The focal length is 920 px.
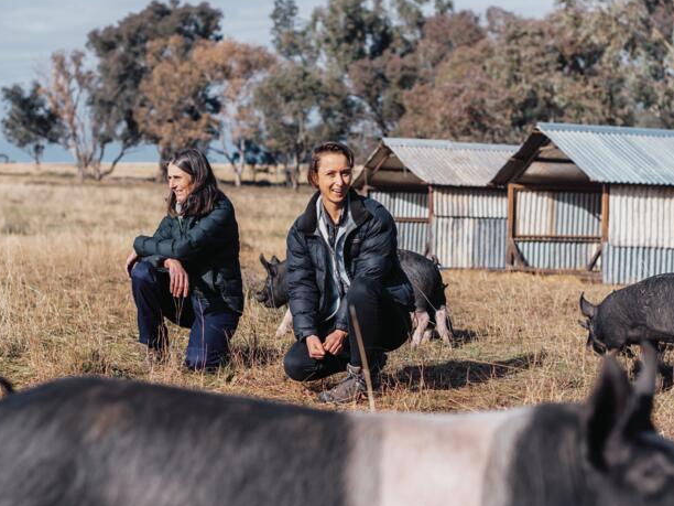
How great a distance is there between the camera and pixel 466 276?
1628 cm

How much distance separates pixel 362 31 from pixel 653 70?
92.3 ft

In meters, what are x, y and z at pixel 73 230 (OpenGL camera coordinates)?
(-5.84, 0.49, -20.62)

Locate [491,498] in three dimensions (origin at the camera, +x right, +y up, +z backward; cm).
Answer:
(33, -52, -194)

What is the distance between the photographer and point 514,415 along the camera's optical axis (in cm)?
213

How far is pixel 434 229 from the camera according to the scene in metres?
20.8

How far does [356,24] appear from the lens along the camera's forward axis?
5707 centimetres

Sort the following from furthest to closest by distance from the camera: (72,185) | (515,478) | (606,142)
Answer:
1. (72,185)
2. (606,142)
3. (515,478)

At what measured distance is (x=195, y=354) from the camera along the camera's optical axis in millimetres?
6394

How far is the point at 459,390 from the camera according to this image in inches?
247

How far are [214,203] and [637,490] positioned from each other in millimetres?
4764

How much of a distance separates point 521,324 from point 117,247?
8351 mm

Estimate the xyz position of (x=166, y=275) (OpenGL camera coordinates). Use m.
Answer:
(-1.19, -0.15, -6.49)

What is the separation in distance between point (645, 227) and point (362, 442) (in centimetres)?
1593

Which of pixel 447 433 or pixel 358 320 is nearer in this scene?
pixel 447 433

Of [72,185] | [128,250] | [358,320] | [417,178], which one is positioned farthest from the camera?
[72,185]

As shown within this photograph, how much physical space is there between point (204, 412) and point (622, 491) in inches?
37.5

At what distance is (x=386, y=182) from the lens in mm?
22986

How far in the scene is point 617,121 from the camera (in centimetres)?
3561

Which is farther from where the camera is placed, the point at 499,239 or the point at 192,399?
the point at 499,239

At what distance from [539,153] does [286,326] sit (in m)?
11.5

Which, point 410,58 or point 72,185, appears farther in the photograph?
point 410,58

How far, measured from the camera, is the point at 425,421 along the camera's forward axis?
2.15 meters
